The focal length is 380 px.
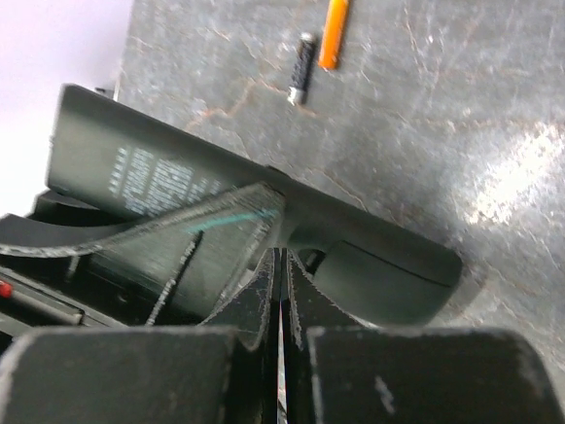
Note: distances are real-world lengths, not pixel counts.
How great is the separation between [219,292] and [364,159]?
109 millimetres

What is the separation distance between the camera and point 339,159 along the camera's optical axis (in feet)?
0.736

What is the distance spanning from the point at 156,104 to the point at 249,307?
0.376 metres

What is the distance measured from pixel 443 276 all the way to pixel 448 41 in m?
0.107

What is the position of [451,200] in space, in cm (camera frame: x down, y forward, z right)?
(-0.5, 17.5, 7.9)

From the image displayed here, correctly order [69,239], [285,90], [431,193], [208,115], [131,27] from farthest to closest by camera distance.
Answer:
[131,27]
[208,115]
[285,90]
[431,193]
[69,239]

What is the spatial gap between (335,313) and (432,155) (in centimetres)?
12.4

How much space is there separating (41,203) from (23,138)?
480 millimetres

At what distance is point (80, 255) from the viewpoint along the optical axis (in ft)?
0.512

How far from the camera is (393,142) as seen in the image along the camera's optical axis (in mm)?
197

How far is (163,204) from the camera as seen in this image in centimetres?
15.5

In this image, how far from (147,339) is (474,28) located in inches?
7.34

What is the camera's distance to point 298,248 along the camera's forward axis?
157mm

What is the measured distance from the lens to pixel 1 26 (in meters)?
0.453

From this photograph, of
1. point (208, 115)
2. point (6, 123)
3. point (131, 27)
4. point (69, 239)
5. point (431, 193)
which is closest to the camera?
point (69, 239)

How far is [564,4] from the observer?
0.140 m

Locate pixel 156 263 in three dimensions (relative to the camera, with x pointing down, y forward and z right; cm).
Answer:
(2.1, 15.9, -5.3)

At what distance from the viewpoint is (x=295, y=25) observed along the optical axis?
248 mm

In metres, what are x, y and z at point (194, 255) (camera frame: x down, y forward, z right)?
(0.018, 0.155, -0.036)

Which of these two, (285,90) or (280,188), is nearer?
(280,188)

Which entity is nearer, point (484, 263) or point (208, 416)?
point (208, 416)

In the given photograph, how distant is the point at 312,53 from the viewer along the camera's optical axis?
0.764ft

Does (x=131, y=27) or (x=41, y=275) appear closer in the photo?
(x=41, y=275)
